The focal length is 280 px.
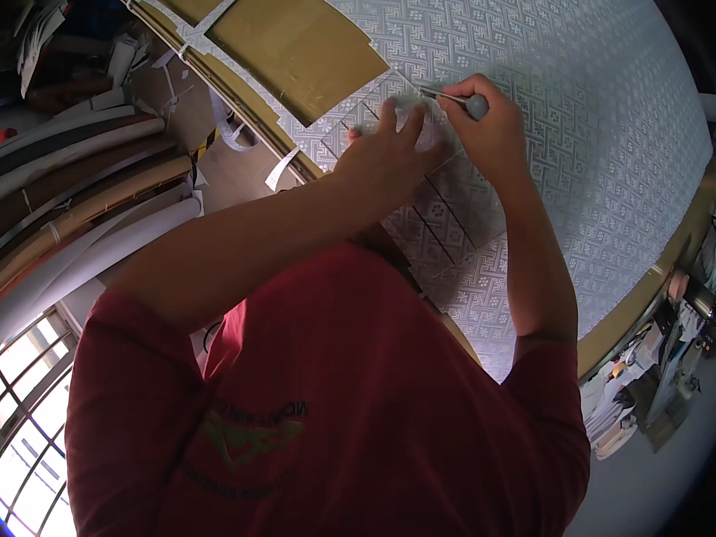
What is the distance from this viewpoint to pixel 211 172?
4.017 feet

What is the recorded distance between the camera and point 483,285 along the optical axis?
1.322ft

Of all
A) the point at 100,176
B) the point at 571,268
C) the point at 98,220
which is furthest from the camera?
the point at 100,176

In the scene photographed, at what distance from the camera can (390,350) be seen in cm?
22.5

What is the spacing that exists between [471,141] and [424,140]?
9.4cm

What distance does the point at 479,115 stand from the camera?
22.3 centimetres

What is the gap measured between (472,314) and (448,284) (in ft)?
0.251

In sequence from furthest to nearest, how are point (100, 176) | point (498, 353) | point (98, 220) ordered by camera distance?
1. point (100, 176)
2. point (98, 220)
3. point (498, 353)

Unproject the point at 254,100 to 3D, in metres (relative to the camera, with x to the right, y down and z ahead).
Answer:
(-0.141, -0.235, 0.312)

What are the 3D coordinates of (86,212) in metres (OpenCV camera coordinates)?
(-1.120, -0.226, 0.698)

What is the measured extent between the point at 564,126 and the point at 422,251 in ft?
1.022

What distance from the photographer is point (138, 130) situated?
108.2cm

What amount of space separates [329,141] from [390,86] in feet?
0.364

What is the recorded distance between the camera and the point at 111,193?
0.824 metres

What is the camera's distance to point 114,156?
43.41 inches

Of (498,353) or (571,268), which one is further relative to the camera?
(498,353)

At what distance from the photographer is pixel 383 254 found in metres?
0.390

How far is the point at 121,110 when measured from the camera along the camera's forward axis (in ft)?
3.313

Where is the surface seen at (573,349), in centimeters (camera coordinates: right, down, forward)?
(27.3, 10.3, 25.5)

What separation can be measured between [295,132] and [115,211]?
3.420 feet

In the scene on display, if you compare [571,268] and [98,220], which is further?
[98,220]

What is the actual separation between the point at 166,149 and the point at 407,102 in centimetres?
145.0

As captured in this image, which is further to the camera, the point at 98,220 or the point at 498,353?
the point at 98,220
